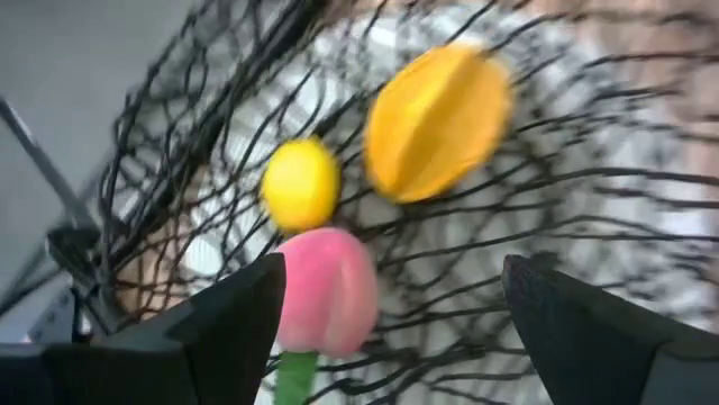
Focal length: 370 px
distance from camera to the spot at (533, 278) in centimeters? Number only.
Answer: 8.9
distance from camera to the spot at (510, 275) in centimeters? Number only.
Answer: 10.2
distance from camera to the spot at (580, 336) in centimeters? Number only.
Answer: 7.3
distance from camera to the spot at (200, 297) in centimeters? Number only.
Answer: 7.4
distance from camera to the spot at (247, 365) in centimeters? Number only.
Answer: 8.0
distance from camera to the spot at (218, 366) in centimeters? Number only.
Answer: 6.7
